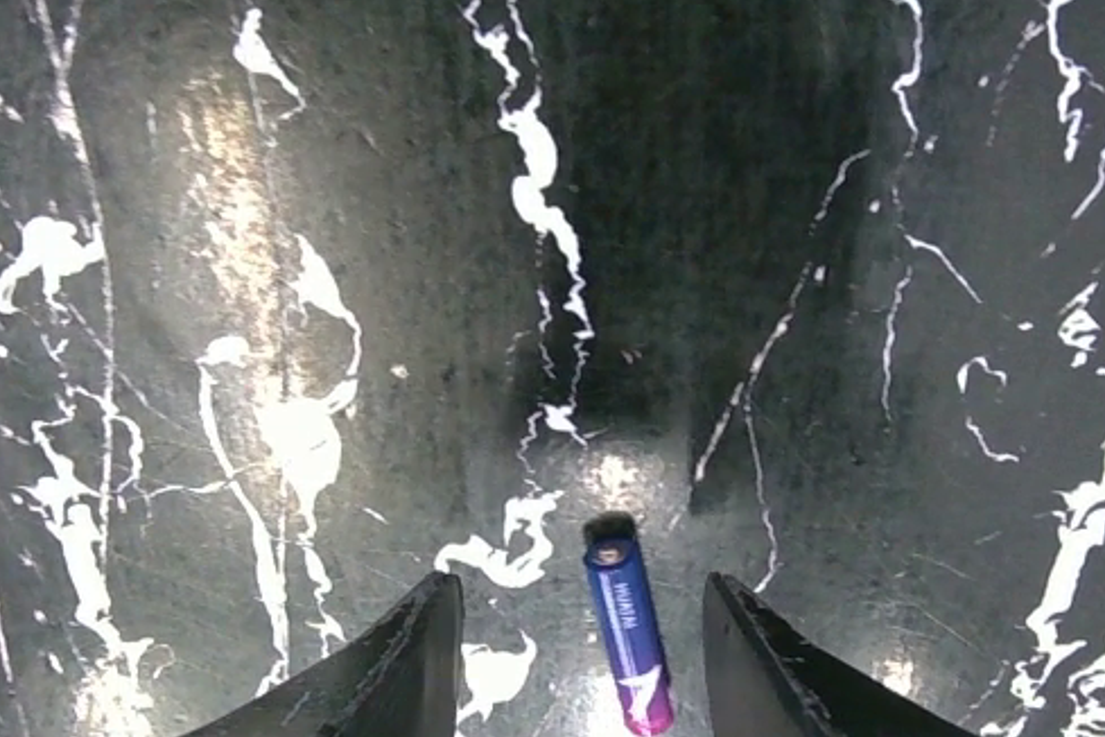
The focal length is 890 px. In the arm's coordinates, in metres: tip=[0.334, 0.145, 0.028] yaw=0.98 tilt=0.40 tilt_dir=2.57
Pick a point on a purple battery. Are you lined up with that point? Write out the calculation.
Purple battery: at (615, 555)
Spot straight below the gripper: (587, 551)
Offset right in the image ≈ 0.006 m
Offset up in the image ≈ -0.001 m
Image right, in the arm's axes = (cos(yaw), sin(yaw)) = (cos(0.98), sin(0.98)) = (0.557, 0.830)
Image up, in the arm's axes = (-sin(yaw), cos(yaw)) = (-0.830, 0.557)
Move = offset right × image right + offset up × image up = 0.006 × (0.557, 0.830) + (-0.001) × (-0.830, 0.557) = (0.004, 0.004) m
New position = tip + move = (0.334, 0.145) + (0.004, 0.004) = (0.338, 0.149) m
Distance to move = √(0.004² + 0.004²) = 0.006 m
Lined up (within 0.02 m)? 0.006 < 0.02, so yes
